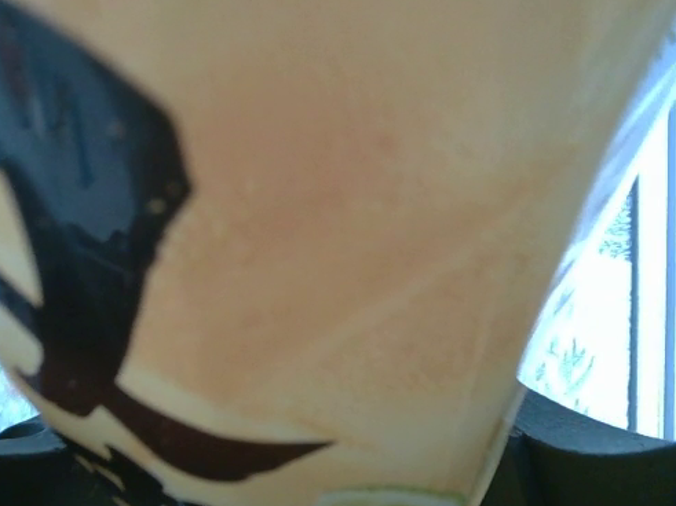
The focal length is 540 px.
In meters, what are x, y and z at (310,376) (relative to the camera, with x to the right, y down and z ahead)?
(-0.003, 0.013, 0.057)

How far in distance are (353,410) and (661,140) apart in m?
0.291

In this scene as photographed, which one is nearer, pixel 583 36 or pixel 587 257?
pixel 583 36

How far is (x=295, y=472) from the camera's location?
6.4cm

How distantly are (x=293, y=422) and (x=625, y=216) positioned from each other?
0.921ft

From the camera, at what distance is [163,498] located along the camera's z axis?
0.068 m

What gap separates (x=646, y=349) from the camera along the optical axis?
0.290m

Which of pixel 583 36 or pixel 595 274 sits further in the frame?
pixel 595 274

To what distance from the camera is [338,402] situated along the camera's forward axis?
0.194 feet

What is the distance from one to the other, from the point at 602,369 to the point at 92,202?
11.89 inches

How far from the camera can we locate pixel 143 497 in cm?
7.0

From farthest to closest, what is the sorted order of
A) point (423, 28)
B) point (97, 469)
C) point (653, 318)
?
point (653, 318) → point (97, 469) → point (423, 28)

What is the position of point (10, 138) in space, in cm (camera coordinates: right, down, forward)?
(-3.0, -1.0, 4.8)

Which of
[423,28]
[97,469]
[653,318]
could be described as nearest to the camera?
[423,28]

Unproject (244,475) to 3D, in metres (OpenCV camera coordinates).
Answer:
(-0.011, 0.027, 0.063)

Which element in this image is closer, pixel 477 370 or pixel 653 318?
pixel 477 370

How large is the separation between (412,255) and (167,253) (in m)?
0.024

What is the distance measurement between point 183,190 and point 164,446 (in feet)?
0.105

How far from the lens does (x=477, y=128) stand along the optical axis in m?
0.049

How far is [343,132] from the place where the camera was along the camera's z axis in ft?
0.156

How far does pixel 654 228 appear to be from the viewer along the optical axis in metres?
0.288

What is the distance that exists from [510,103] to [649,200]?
281 mm

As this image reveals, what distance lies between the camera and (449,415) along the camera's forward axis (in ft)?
0.209
